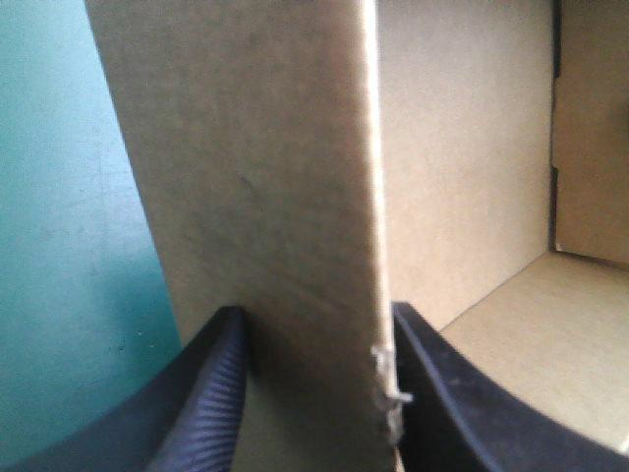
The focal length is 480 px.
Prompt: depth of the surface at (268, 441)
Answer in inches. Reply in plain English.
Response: 5.2 in, roughly.

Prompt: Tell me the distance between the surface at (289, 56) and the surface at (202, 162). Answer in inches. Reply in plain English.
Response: Close to 1.6 in.

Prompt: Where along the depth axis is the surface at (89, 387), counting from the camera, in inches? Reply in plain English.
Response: Roughly 10.6 in from the viewpoint.

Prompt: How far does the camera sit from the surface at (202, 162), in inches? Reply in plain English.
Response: Looks like 4.3 in.

